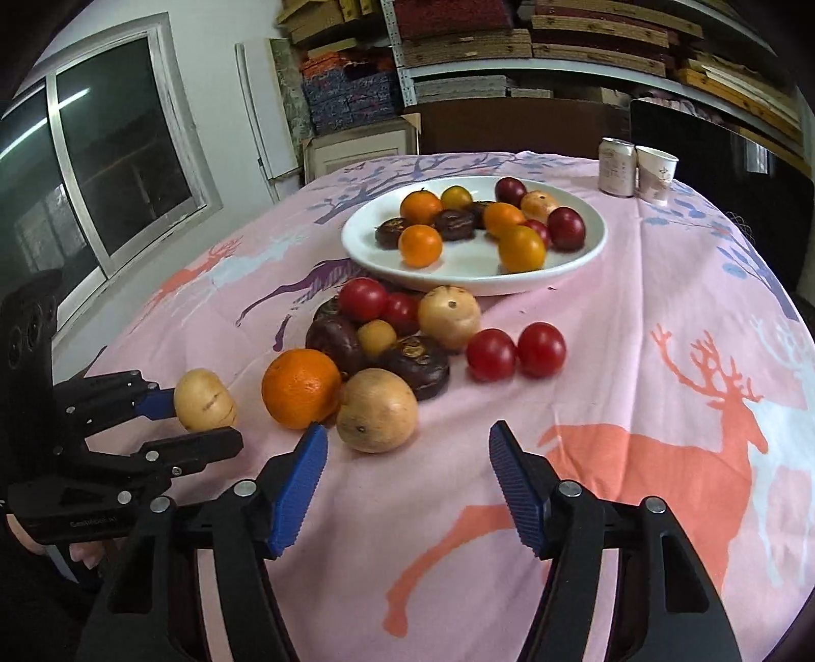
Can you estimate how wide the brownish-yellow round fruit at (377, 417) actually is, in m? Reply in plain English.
Probably around 0.037 m.
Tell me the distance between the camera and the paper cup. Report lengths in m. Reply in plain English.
The camera is 0.310 m from the paper cup.
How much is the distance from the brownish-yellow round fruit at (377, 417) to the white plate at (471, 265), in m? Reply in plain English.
Roughly 0.169 m.
